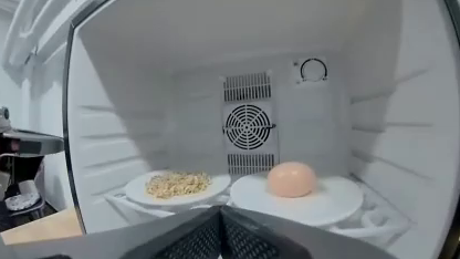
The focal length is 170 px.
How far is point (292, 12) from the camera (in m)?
0.17
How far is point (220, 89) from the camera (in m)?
0.32
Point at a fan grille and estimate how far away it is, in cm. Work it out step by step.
Position in the image: (249, 126)
Edge pixels: (228, 117), (268, 137)
Apparent size = √((268 − 228)² + (137 − 117)²) = 45 px
Physical size ≈ 8.1 cm
Distance = focal length × physical size ÷ apparent size = 170 × 8.1 ÷ 45 = 30.6 cm
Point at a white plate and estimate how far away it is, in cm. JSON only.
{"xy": [337, 199], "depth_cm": 16.4}
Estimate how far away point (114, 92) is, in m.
0.23
